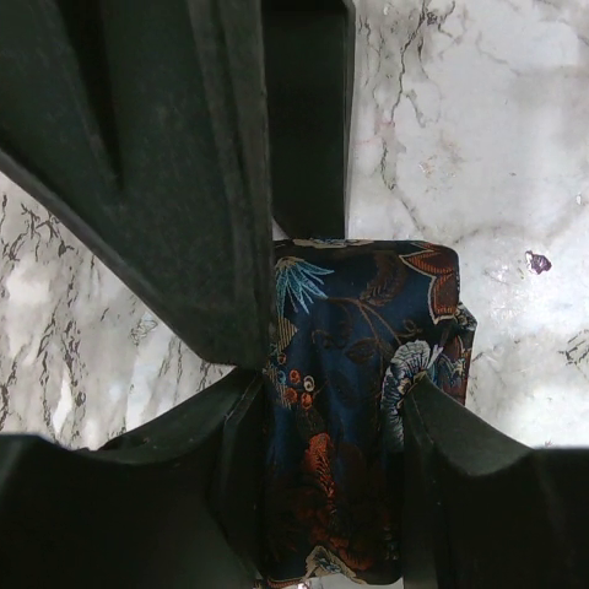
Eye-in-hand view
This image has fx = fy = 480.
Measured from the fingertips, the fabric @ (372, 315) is 2.1 inches away.
